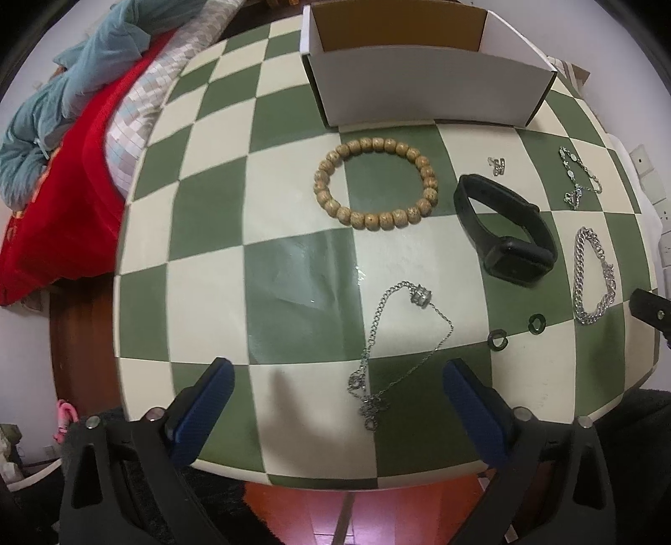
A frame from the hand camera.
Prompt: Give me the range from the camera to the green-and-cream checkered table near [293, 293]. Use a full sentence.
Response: Measured from the camera, the green-and-cream checkered table near [293, 293] is 0.16 m away.

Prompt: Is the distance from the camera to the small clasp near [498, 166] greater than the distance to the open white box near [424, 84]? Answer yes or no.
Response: yes

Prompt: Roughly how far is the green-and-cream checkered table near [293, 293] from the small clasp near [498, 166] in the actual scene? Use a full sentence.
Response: The green-and-cream checkered table near [293, 293] and the small clasp near [498, 166] sit about 0.17 m from each other.

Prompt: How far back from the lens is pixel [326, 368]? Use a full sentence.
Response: The depth of pixel [326, 368] is 0.15 m.

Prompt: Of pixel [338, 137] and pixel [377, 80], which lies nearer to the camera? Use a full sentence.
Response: Between pixel [377, 80] and pixel [338, 137], the nearer to the camera turns out to be pixel [377, 80].

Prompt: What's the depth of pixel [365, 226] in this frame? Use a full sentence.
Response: Pixel [365, 226] appears at a camera distance of 0.15 m.

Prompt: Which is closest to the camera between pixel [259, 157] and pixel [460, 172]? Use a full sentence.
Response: Of pixel [259, 157] and pixel [460, 172], the lower depth value goes to pixel [460, 172].

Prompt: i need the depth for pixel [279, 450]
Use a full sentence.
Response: Judging by eye, pixel [279, 450] is 0.14 m from the camera.

